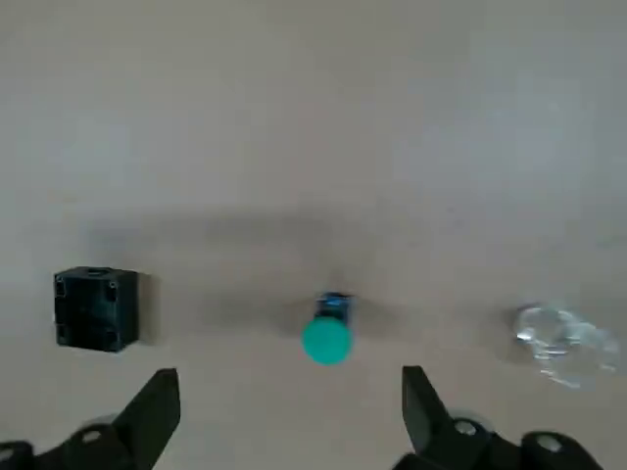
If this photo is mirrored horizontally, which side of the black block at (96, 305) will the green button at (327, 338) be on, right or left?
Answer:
left
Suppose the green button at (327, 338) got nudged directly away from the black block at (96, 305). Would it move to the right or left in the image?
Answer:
right
